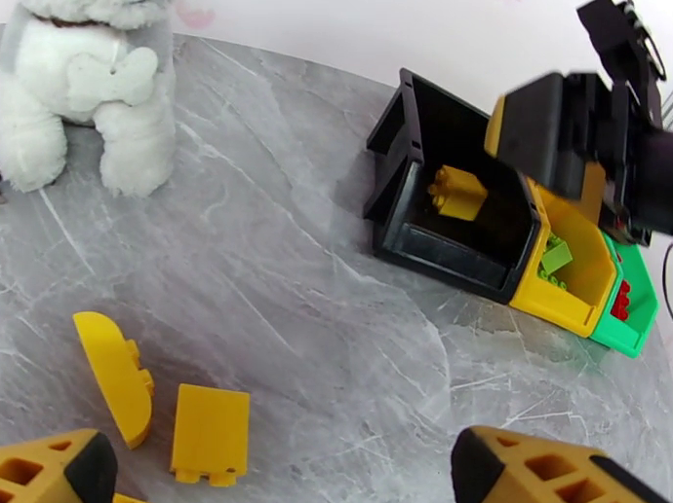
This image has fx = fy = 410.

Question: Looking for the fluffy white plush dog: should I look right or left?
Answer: left

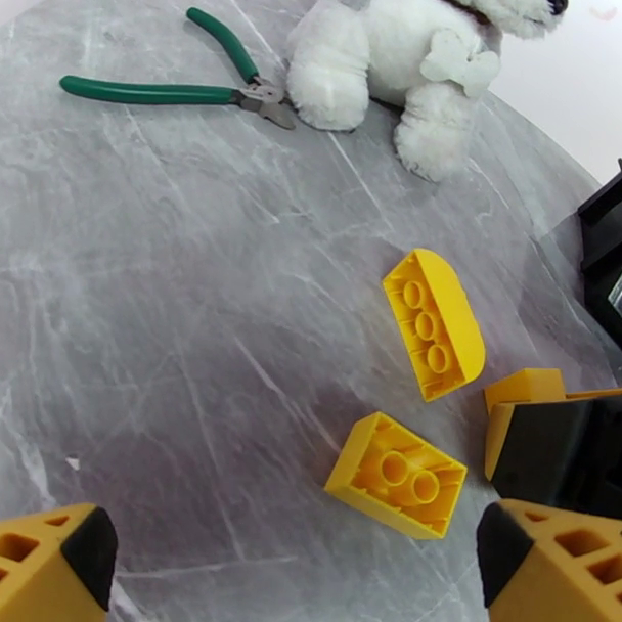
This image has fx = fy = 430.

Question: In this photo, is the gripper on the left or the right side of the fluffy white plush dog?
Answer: left

